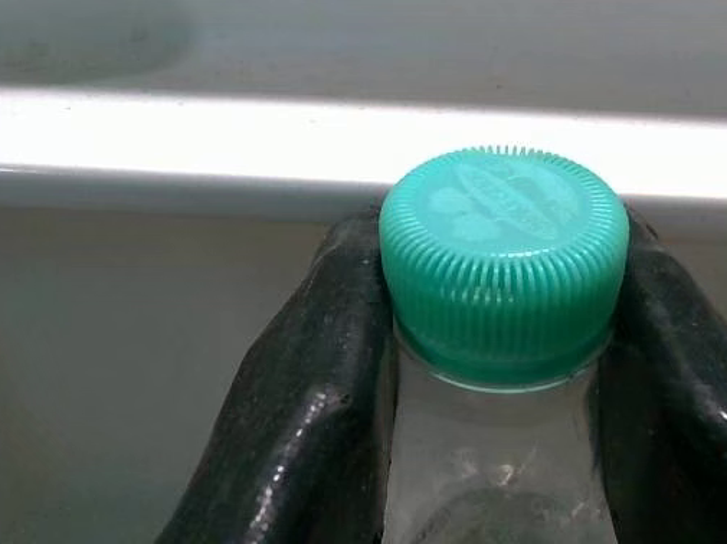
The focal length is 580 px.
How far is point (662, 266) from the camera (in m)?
0.071
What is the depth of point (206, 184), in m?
0.107
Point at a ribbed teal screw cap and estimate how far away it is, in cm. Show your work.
Location: (504, 241)
Endpoints: (383, 267), (622, 267)
Size in the image = 622 − 383 = 239 px
True size ≈ 2.9 cm
Distance from the camera = focal length × true size ÷ size in the image = 580 × 2.9 ÷ 239 = 7.0 cm
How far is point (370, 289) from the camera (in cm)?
6.8
